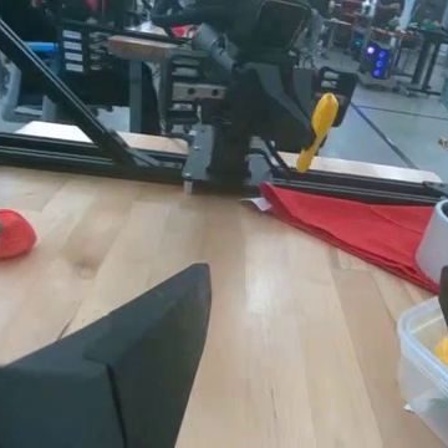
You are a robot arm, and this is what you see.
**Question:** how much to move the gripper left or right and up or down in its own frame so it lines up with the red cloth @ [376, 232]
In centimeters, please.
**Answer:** right 11.7 centimetres, down 14.8 centimetres

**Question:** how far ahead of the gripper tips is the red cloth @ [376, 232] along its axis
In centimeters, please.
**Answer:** 39.8 centimetres

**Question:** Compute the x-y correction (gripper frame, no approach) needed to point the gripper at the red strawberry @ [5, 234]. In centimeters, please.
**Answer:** left 26.0 centimetres, down 8.5 centimetres

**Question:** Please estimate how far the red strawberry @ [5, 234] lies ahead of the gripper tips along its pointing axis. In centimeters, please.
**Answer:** 23.8 centimetres

